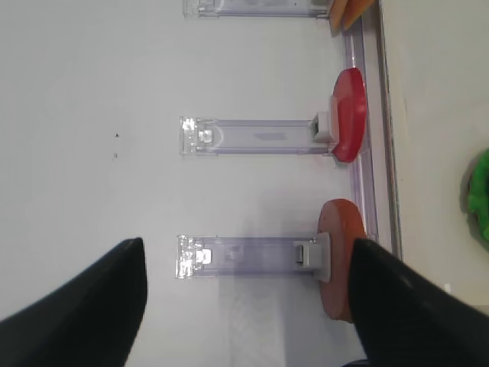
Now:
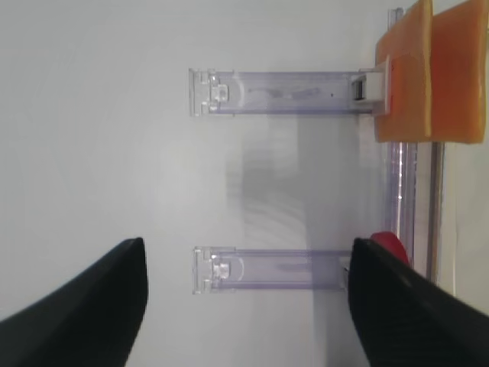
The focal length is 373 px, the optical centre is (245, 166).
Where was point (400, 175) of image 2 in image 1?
[352, 59]
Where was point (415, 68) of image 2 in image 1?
out of view
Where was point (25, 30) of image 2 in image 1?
out of view
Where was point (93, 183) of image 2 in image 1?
[95, 63]
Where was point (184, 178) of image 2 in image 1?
[174, 61]
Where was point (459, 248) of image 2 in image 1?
[408, 118]
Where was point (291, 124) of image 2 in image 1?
[262, 21]
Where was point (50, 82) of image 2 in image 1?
out of view
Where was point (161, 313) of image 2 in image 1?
[148, 175]
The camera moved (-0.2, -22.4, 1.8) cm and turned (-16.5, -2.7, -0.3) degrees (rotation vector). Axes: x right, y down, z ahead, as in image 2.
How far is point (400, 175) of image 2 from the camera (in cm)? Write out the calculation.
Same point in image 1: (352, 59)
Lens distortion: small
Without the rotation = (352, 59) rotated by (16.5, 2.7, 0.3) degrees = (389, -74)
Parallax in y = -74 - 175 = -249 px
Pixels from centre = -74 - 166 = -240 px
Depth = (focal length · move down - pixels from centre · move ahead) / parallax = (373 · (-22.4) - (-240) · 1.8) / (-249) = (-8355.2 - (-432)) / (-249) = -7923.2 / (-249) = 31.8 cm
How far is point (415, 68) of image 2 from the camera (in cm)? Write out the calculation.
Same point in image 1: out of view, so can't triangulate
Estimated depth ≈ 23.1 cm
